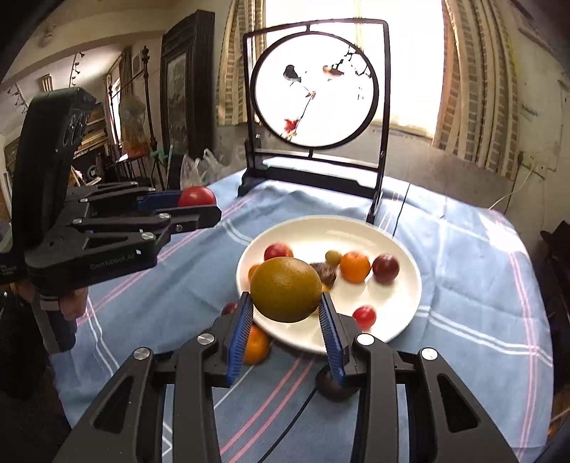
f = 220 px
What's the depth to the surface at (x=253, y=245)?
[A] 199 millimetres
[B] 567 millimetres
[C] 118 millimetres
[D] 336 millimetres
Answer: D
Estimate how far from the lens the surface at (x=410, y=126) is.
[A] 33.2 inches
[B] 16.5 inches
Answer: A
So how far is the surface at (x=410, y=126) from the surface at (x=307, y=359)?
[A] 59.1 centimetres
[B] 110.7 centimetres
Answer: B
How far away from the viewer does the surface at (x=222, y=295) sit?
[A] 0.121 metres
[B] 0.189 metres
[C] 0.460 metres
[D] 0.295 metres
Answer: D
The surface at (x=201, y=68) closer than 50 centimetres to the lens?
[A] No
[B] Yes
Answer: A
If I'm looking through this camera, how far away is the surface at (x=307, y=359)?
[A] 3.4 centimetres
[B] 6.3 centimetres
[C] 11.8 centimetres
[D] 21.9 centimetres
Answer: D
